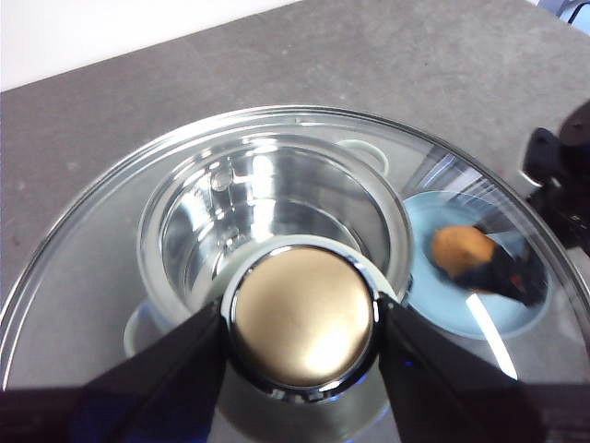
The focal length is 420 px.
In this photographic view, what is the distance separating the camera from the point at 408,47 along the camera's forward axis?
78.2 cm

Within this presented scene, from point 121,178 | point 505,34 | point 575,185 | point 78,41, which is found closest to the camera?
point 121,178

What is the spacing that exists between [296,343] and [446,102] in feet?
2.232

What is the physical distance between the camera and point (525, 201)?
0.606ft

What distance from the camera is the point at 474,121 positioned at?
67.5cm

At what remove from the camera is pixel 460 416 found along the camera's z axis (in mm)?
74

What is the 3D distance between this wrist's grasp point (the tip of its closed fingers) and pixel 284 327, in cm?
2.8

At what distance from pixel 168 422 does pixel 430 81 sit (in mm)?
746

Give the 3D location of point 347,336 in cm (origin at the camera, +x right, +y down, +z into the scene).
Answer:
(1.1, 2.9, 10.5)

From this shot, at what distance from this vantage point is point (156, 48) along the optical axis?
0.728 meters

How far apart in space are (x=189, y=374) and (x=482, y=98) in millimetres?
740

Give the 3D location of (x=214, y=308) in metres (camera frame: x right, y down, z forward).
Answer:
(-0.024, 0.024, 0.117)

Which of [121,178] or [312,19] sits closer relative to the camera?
[121,178]

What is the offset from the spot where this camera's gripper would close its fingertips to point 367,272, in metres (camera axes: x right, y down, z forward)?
(0.018, -0.013, -0.018)

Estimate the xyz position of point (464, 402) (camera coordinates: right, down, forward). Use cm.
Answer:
(2.8, 3.1, 7.3)

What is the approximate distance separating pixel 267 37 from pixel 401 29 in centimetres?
26.2

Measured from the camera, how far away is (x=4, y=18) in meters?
0.563

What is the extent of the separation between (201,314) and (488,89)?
74.9 cm

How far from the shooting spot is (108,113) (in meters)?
0.624

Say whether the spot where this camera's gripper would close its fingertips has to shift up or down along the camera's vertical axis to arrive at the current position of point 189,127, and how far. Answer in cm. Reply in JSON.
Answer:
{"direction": "up", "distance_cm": 7.2}

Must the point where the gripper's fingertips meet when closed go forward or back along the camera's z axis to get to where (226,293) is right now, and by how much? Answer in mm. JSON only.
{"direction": "back", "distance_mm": 23}

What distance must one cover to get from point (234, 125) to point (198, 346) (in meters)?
0.138

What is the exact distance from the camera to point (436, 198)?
1.682 feet

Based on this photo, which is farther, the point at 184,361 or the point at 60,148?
the point at 60,148

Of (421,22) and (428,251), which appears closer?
(428,251)

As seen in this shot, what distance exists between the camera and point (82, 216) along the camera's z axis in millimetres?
171

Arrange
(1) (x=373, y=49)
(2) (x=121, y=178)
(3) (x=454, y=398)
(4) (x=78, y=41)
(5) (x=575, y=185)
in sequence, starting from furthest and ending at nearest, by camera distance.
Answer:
(1) (x=373, y=49) → (4) (x=78, y=41) → (5) (x=575, y=185) → (2) (x=121, y=178) → (3) (x=454, y=398)
